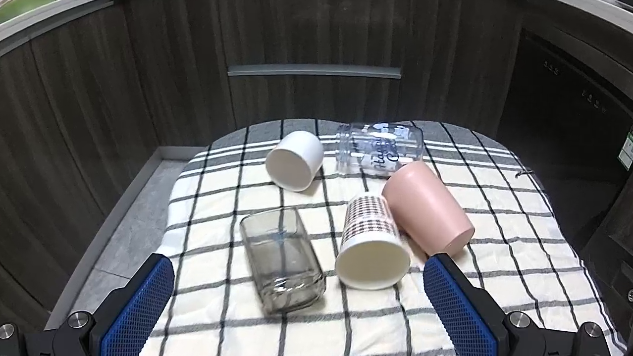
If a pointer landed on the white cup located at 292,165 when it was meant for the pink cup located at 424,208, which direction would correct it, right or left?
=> right
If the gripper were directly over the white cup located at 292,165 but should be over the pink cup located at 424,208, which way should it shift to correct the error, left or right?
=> right
